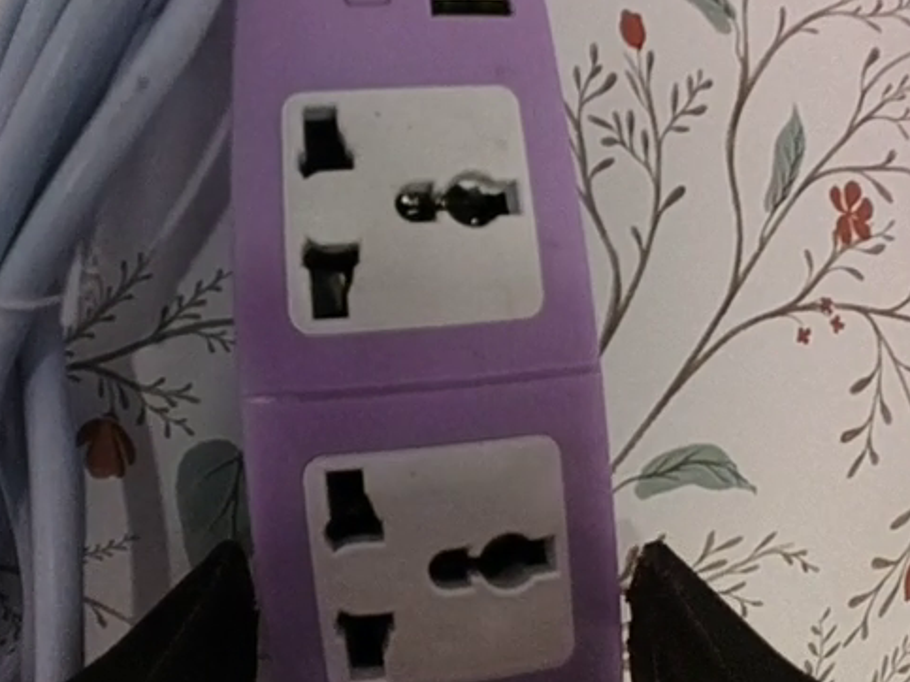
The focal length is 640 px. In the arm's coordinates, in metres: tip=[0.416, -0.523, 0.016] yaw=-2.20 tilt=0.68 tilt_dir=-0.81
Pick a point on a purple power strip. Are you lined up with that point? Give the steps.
Purple power strip: at (428, 462)
Where the gripper would land if lowered straight down: (443, 582)
Offset right in the image ≈ -0.004 m
Offset up in the image ≈ 0.021 m
Image right, in the arm's axes = (cos(yaw), sin(yaw)) = (cos(-2.20), sin(-2.20)) = (-0.589, -0.808)
Image up, in the arm's axes = (-sin(yaw), cos(yaw)) = (0.808, -0.589)
Move = offset right × image right + offset up × image up = -0.004 × (-0.589, -0.808) + 0.021 × (0.808, -0.589) = (0.019, -0.009) m
Goal = tip + move = (0.416, -0.523) + (0.019, -0.009) = (0.435, -0.532) m
Length of the move = √(0.019² + (-0.009)²) = 0.021 m
Lined up (within 0.02 m)? 0.021 ≥ 0.02, so no
